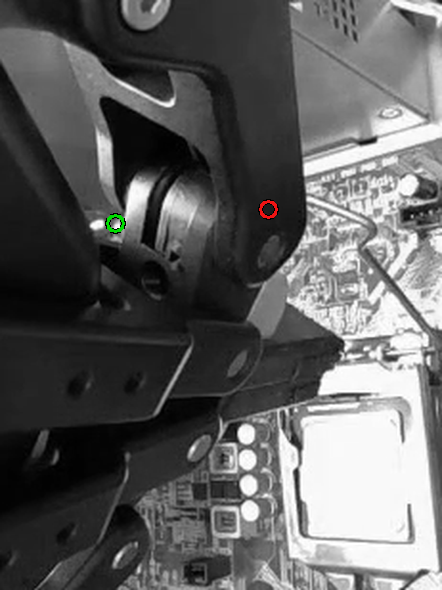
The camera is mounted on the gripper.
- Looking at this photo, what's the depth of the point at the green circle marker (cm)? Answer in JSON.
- {"answer_cm": 11.8}
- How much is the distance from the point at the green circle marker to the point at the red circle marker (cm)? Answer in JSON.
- {"answer_cm": 2.5}
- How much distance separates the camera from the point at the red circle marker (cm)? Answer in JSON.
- {"answer_cm": 10.8}
